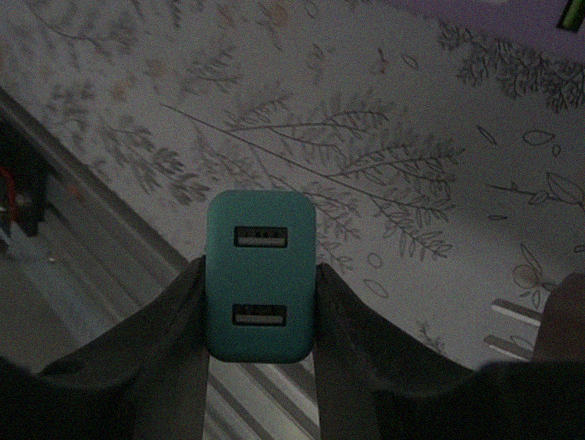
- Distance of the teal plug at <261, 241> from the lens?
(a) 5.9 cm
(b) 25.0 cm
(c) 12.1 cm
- (c)
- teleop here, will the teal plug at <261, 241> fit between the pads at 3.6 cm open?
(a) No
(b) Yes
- (b)
